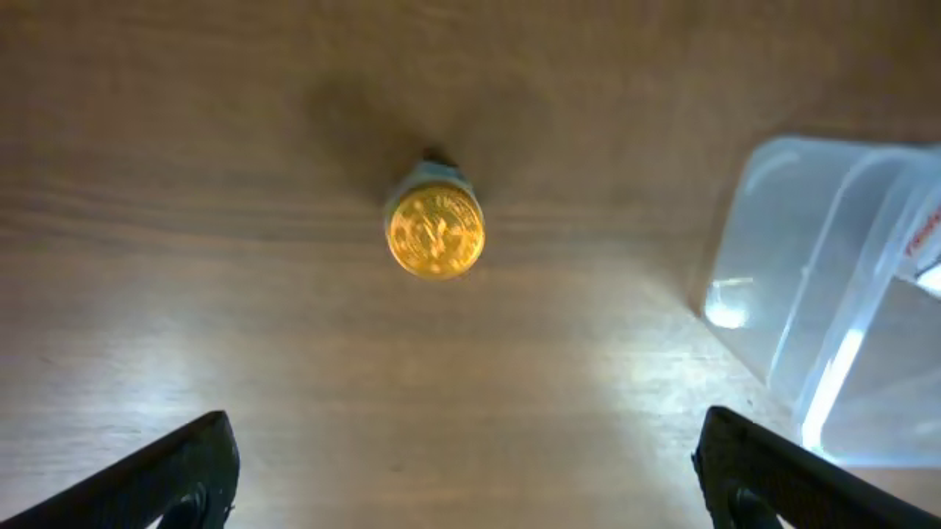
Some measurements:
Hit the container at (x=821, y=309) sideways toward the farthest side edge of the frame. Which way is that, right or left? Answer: left
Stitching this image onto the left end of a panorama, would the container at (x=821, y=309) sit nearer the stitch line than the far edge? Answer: yes
